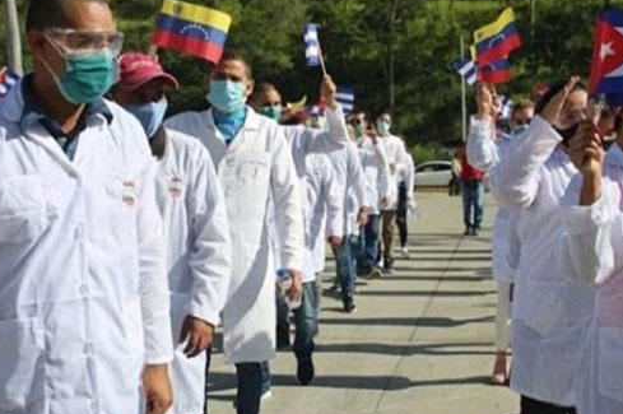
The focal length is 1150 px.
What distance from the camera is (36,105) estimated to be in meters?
3.42

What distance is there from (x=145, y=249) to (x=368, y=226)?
11.4 meters

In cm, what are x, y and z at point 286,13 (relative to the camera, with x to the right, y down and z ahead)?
(-113, -858, 5093)

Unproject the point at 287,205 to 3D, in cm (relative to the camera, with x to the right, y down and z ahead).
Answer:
(-14, -1, 646)

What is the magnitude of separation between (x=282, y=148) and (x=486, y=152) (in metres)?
1.13

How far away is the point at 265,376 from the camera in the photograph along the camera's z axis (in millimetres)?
7156

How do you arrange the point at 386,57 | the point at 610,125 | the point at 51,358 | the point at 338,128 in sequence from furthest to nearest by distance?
the point at 386,57
the point at 338,128
the point at 610,125
the point at 51,358

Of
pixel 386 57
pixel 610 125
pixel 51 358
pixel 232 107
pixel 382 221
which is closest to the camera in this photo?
pixel 51 358

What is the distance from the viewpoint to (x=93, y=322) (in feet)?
10.9

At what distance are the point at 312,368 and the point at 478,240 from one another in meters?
11.7

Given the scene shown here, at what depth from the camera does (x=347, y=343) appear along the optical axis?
394 inches

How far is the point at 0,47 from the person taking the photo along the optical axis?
162 ft

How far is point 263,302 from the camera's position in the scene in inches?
241

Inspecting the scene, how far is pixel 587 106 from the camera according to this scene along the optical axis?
378 centimetres

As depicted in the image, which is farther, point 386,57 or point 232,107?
point 386,57

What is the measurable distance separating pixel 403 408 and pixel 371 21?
144 ft

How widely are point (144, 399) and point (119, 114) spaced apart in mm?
897

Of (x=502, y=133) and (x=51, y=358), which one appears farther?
(x=502, y=133)

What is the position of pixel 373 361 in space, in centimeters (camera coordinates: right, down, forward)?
(50, 122, 917)

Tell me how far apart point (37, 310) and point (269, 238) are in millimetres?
3127

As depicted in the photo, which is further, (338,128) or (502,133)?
(502,133)

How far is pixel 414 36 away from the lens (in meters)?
49.6

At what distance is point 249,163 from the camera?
20.4ft
